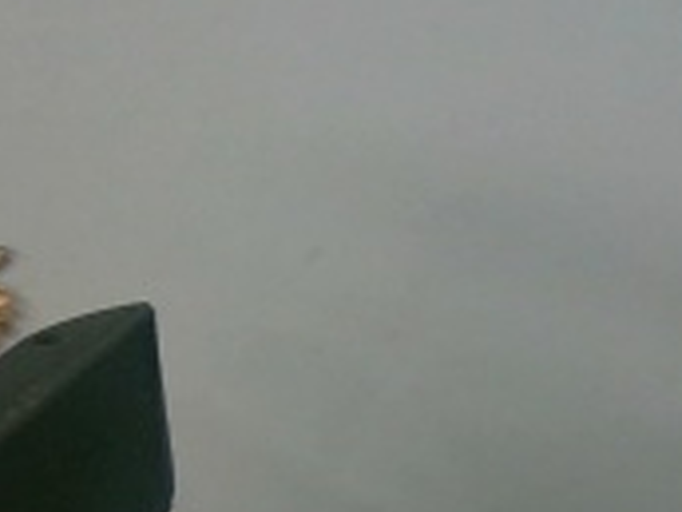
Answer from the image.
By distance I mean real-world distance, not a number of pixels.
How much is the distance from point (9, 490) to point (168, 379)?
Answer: 80 mm
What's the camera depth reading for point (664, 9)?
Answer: 168 mm
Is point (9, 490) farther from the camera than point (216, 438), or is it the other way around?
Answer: point (216, 438)
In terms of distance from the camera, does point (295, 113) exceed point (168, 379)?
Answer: yes
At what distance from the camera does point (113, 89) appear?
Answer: 190 mm
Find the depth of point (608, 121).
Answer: 158 mm
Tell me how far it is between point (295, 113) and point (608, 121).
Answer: 61 mm
